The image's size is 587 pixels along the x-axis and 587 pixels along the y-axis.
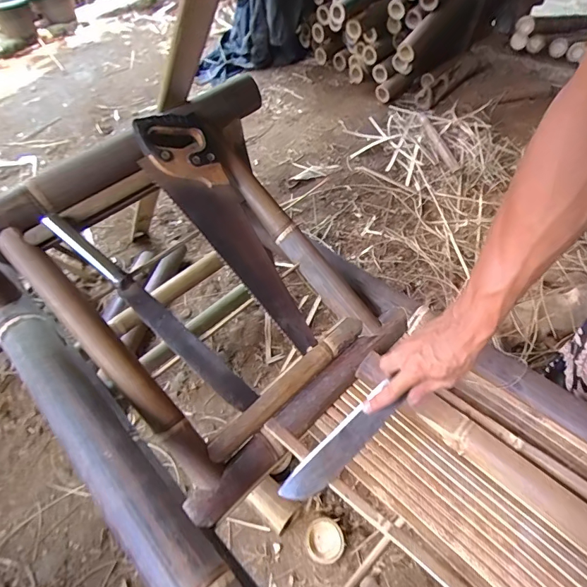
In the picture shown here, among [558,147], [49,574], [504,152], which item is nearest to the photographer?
[558,147]

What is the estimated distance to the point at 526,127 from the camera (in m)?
1.61

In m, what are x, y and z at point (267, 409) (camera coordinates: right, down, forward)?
(-0.042, 0.186, 0.662)

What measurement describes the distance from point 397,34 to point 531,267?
169.3cm

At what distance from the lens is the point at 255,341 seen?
1.14 meters

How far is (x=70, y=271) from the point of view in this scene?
1.29 m

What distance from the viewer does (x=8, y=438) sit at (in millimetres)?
1008

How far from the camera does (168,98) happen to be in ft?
2.40

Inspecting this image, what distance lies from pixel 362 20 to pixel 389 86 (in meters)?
0.29

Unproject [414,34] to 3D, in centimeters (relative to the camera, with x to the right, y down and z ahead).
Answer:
(46.9, -100.5, 158.0)

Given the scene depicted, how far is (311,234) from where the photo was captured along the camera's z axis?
1.39 m

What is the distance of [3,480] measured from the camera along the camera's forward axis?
3.131ft

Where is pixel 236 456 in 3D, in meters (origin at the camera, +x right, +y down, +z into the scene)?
(-0.087, 0.250, 0.633)

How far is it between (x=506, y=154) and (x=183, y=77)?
50.71 inches

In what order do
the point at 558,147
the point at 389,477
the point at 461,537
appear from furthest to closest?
the point at 389,477
the point at 461,537
the point at 558,147

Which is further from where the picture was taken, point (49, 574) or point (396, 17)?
point (396, 17)

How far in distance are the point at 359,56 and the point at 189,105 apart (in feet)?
4.74

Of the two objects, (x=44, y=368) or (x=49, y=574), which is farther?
(x=49, y=574)

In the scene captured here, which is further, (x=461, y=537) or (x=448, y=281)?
(x=448, y=281)

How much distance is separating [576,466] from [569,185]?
0.44 metres

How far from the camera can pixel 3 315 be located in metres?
0.65

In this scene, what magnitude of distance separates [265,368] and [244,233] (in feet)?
1.58

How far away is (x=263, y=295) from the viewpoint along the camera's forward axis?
0.71m
